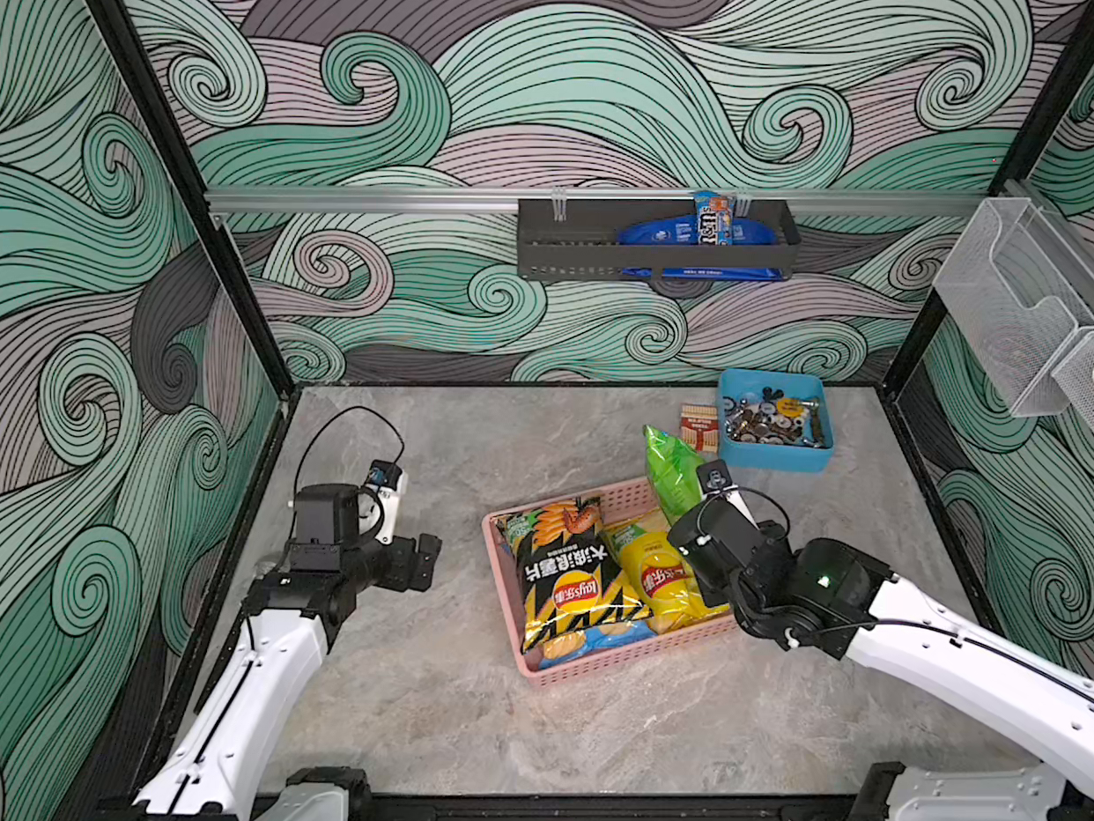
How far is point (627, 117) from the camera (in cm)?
89.5
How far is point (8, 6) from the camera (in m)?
0.656
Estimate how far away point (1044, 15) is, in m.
0.795
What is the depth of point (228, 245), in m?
1.032
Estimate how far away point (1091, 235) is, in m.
0.816
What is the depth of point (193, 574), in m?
0.979
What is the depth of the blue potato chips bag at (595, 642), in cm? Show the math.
Edge pixels: (538, 661), (652, 623)
True size ≈ 16.1 cm
Apparent size = sqrt((652 - 538)^2 + (661 - 623)^2) = 120 px
Focal length ≈ 640 px
Depth = focal length * true size / apparent size = 640 * 16.1 / 120 = 85.9 cm
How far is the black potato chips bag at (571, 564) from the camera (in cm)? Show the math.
Edge pixels: (556, 501), (586, 628)
True size ≈ 18.2 cm
Apparent size = sqrt((586 - 556)^2 + (628 - 501)^2) = 130 px
Depth = focal length * true size / apparent size = 640 * 18.2 / 130 = 89.6 cm
